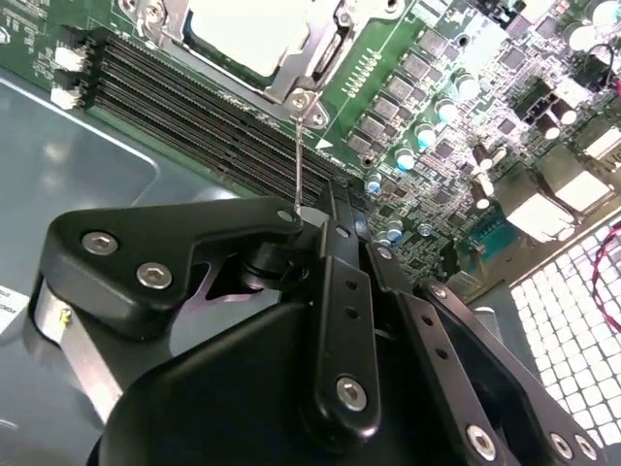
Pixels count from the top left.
is the camera less than 20 centimetres away from the cpu located at x=244, y=38
Return a boolean.
True
Tell me the distance from the camera to point x=147, y=181. Measure in cm. No need to be exact.
19
What's the distance between point x=178, y=234 and point x=248, y=398, in cm? No need to be exact.
4
Can you tell how far point x=174, y=294 is from the camera, in cm? No need to be exact.
7
Point x=178, y=234 is how far from the camera, in cm? No need to be exact.
8
Which is farther out, point x=276, y=228 or point x=126, y=430?
point x=276, y=228
Guess how far point x=248, y=398 is from the lens. Measure in cm. No need to be exact.
6
